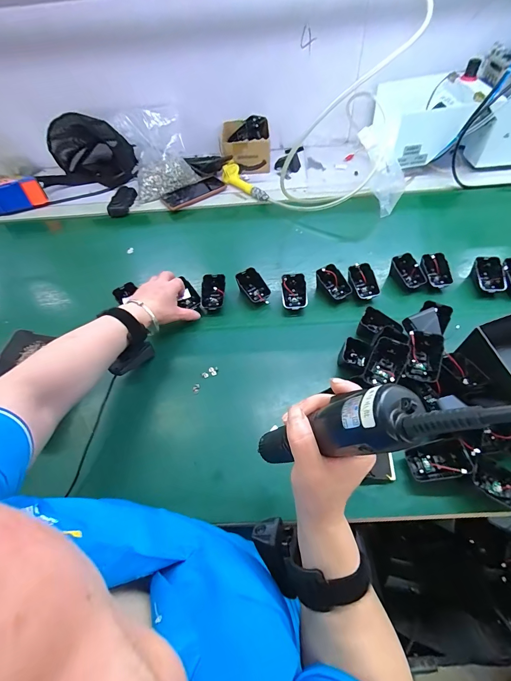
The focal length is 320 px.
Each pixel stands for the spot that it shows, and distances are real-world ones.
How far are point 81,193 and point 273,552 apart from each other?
94.8cm

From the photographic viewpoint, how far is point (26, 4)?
0.670 m

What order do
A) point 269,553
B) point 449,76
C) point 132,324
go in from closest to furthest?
point 269,553 < point 132,324 < point 449,76

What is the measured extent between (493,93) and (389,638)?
35.75 inches

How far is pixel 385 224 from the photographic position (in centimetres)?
74.3

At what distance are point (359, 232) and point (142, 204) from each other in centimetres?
54.5

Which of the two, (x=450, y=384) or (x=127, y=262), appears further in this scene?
(x=127, y=262)

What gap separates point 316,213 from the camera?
73.8 centimetres

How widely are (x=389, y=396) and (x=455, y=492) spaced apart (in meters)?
0.319

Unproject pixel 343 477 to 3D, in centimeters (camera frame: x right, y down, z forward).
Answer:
(6.7, 10.4, 24.2)

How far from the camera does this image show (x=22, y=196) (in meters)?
0.797

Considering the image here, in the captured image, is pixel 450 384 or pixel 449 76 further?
pixel 449 76

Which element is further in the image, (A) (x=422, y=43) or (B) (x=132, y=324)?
(A) (x=422, y=43)

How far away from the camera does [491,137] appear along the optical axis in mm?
746

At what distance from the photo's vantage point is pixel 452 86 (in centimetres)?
79.8

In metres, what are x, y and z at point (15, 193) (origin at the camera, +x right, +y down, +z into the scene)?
(-0.603, -0.368, 0.796)

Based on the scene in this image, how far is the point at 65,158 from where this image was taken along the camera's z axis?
3.062 ft

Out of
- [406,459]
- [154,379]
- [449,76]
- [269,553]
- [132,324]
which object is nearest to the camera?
[269,553]

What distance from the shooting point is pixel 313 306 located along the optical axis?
592mm

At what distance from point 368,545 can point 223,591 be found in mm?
477

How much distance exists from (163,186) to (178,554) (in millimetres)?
808

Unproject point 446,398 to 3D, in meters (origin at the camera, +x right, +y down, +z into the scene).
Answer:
(0.249, 0.075, 0.413)

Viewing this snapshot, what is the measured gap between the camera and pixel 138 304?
1.607 ft
